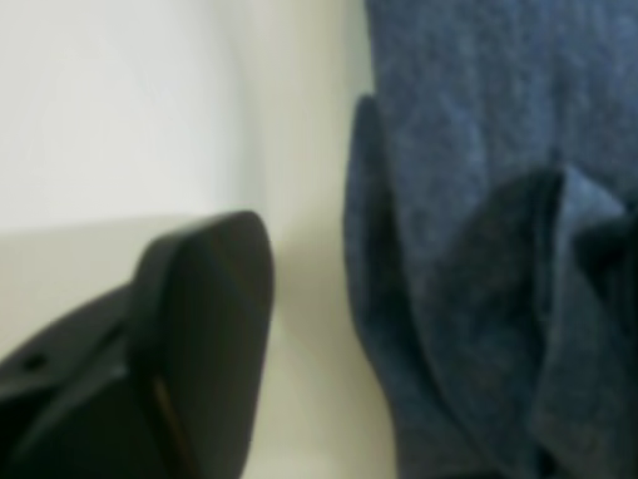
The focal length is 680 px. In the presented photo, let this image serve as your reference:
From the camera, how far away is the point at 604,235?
3.76 inches

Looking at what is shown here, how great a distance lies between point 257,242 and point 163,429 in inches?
1.49

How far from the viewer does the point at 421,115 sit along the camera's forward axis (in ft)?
0.33

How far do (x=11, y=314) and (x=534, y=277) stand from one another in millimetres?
88

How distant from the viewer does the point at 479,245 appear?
98 mm

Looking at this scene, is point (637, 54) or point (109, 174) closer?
point (637, 54)

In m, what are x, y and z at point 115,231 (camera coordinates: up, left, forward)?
(0.001, 0.032, 0.122)

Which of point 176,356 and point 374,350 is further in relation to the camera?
point 374,350

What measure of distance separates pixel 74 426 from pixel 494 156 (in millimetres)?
63

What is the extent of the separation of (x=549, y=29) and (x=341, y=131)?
0.117ft

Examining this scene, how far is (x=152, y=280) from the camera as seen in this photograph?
0.277 feet

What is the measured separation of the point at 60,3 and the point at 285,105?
0.123 feet

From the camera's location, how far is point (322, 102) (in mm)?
113

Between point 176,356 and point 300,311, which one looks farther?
point 300,311

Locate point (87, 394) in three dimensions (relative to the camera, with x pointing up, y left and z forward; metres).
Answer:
(-0.017, 0.024, 0.077)

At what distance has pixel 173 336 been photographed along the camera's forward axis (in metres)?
0.08

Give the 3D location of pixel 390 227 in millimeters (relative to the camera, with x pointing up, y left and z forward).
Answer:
(2, -11, 107)

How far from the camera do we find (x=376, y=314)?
110mm

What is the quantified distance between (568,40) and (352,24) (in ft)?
0.11

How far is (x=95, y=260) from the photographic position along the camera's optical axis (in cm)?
12.3

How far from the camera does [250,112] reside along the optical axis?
115 millimetres
